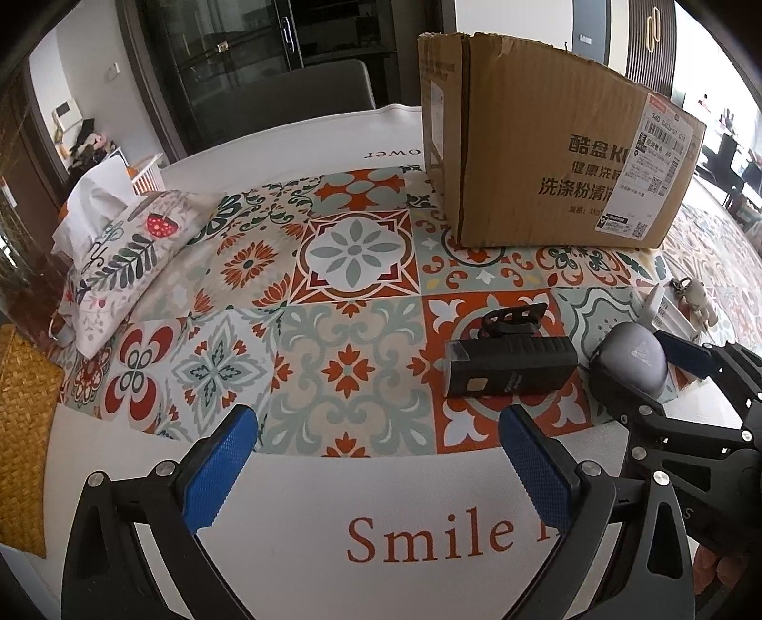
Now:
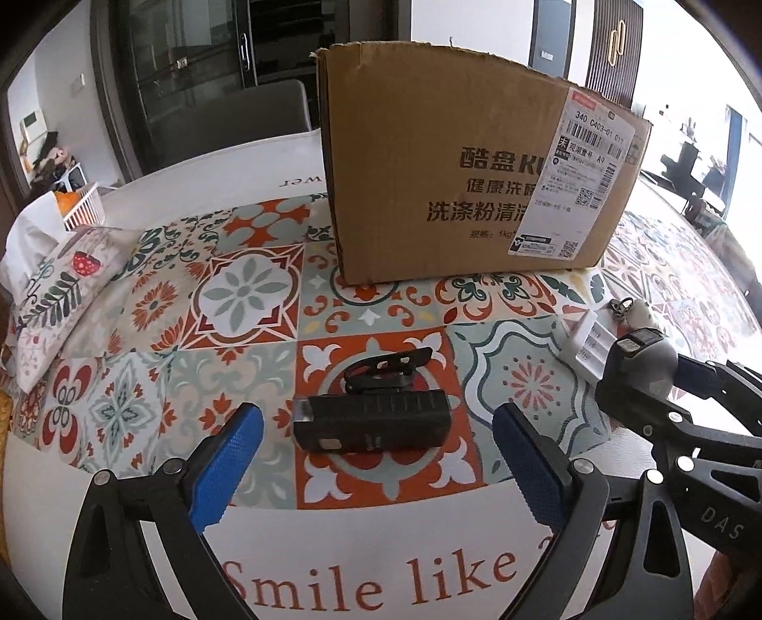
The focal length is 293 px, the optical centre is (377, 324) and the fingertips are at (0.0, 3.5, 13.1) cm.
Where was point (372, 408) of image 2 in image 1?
[516, 348]
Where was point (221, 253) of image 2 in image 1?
[320, 215]
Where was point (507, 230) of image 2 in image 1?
[597, 208]
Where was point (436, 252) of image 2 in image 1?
[540, 223]
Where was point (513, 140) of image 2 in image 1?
[607, 132]
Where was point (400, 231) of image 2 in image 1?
[516, 201]
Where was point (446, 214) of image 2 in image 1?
[554, 189]
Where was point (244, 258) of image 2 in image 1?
[348, 220]
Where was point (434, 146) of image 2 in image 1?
[551, 131]
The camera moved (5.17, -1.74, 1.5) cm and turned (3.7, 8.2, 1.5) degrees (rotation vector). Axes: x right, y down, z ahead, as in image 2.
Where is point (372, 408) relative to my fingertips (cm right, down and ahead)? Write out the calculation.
Match in image 1: (516, 348)
Lens distortion: too large to triangulate
Depth ≈ 12.5 cm
Right of the camera = (x - centre x) · depth / focal length = (372 - 377) · 12.5 / 293 = -0.2 cm
Down from the camera = (y - centre y) · depth / focal length = (408 - 324) · 12.5 / 293 = 3.6 cm
From the fingertips = (right, down, depth) - fingertips = (-0.2, 3.6, 12.5) - (0.0, 3.5, 13.1) = (-0.2, 0.1, -0.6) cm
Between the fingers? yes
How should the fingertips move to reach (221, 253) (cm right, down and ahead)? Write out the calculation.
Match in image 1: (320, 215)
Lens distortion: too large to triangulate
Depth ≈ 23.8 cm
Right of the camera ≈ -14.4 cm
Down from the camera ≈ -6.5 cm
From the fingertips = (right, down, depth) - fingertips = (-14.4, -6.5, 23.8) - (0.0, 3.5, 13.1) = (-14.4, -10.0, 10.7) cm
Between the fingers? no
